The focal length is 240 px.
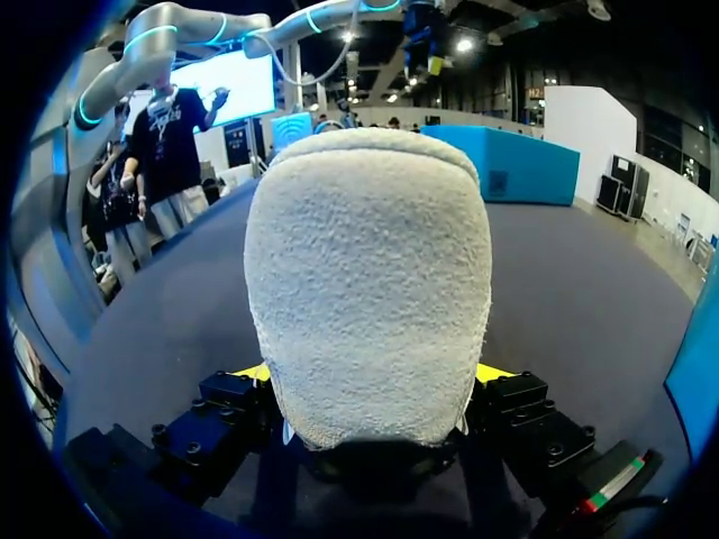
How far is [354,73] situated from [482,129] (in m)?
6.67

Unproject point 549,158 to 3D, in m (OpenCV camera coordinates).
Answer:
(0.360, -0.242, 0.344)

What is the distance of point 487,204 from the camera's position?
382mm

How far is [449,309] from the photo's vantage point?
5.6 cm

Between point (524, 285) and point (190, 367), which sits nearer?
point (190, 367)

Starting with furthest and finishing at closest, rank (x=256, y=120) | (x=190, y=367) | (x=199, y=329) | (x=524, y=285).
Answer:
(x=256, y=120)
(x=524, y=285)
(x=199, y=329)
(x=190, y=367)

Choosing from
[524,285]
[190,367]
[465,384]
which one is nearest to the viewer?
[465,384]

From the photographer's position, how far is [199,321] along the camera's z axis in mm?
170

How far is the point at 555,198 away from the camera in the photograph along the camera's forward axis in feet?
1.31

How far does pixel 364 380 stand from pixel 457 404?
0.100 ft

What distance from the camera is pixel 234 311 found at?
0.18 meters

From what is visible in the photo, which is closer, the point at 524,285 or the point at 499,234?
the point at 524,285

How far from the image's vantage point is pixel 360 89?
482.5cm

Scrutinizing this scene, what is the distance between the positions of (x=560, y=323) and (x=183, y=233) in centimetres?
62.8

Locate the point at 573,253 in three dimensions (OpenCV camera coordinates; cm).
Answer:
(26.8, -3.1, 23.6)

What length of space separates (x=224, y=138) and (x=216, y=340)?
17.102 feet

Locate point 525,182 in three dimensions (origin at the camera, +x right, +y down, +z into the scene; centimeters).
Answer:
(29.6, -18.5, 37.3)

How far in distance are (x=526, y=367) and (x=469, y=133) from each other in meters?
0.42

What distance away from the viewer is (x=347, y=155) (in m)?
0.05

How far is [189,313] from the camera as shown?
17.8 cm

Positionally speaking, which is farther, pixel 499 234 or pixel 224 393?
pixel 499 234

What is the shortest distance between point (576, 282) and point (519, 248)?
0.09 m

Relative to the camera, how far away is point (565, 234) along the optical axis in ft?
0.93
